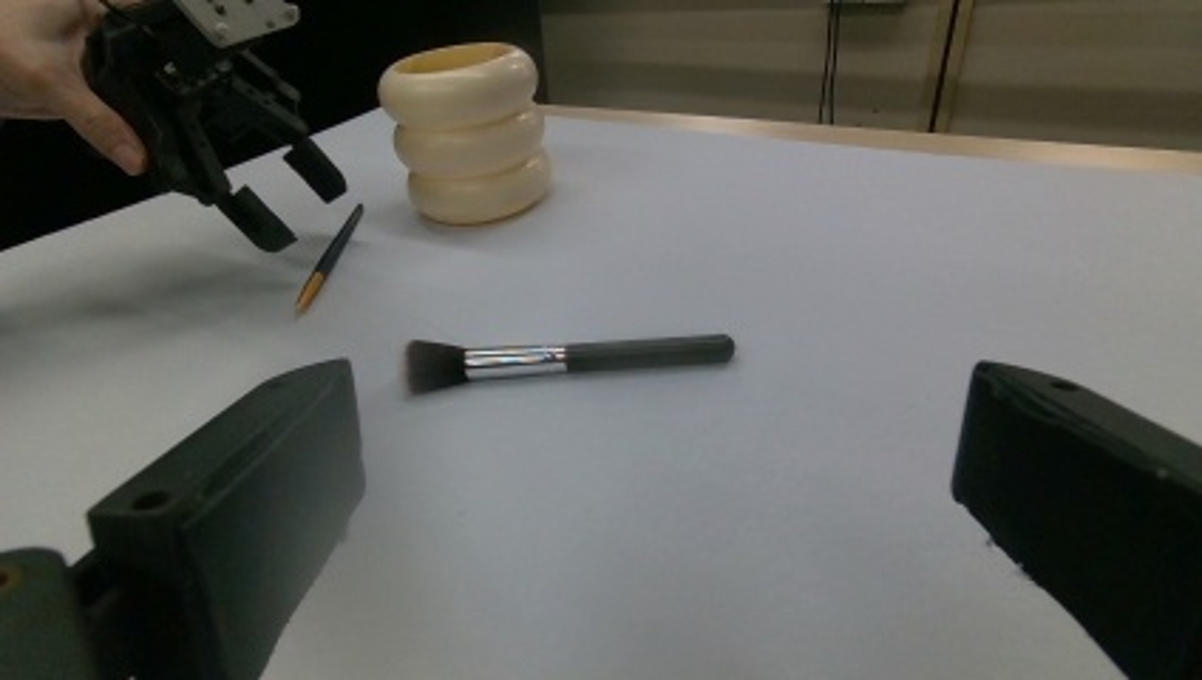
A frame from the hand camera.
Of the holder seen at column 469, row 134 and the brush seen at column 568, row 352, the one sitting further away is the holder.
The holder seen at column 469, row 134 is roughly 97 mm across.
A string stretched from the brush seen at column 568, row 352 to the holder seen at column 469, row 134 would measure 182 mm.
